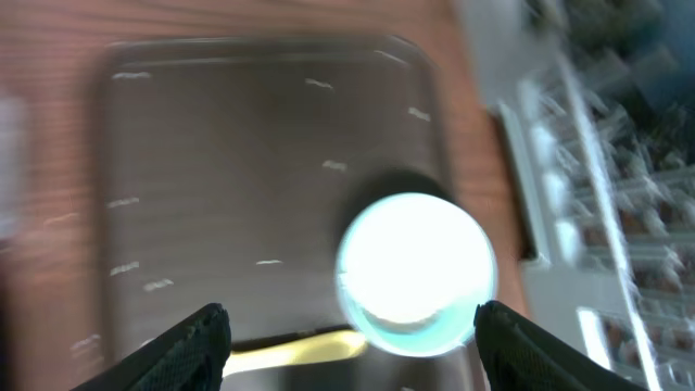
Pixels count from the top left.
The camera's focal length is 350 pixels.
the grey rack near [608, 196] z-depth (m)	0.248
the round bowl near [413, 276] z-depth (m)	0.300
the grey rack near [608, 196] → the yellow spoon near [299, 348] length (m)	0.256
